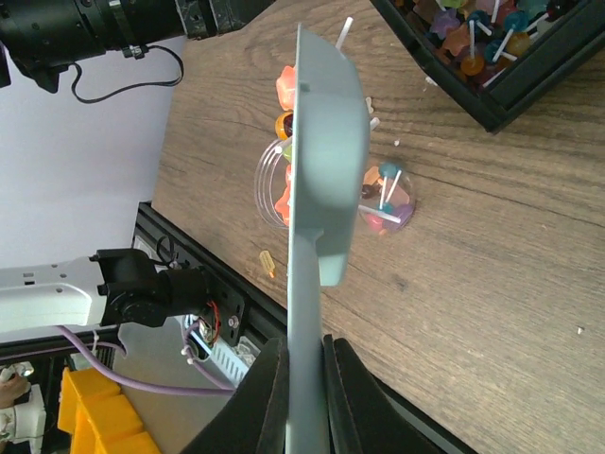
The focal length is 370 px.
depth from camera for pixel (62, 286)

376 millimeters

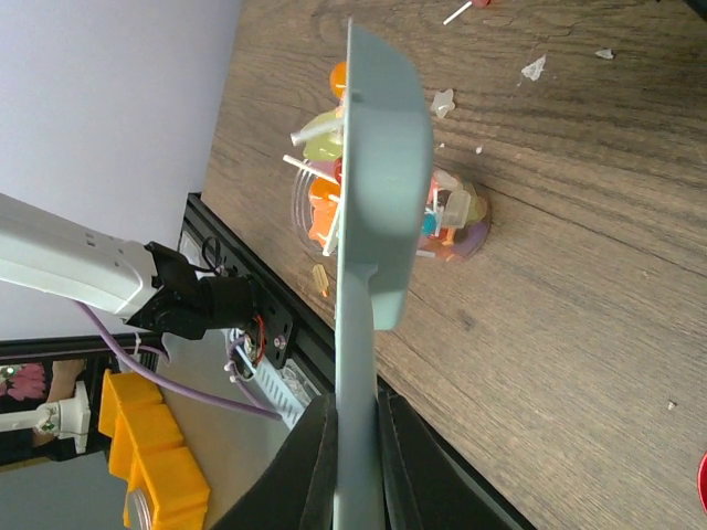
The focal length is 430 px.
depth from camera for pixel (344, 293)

108 millimeters

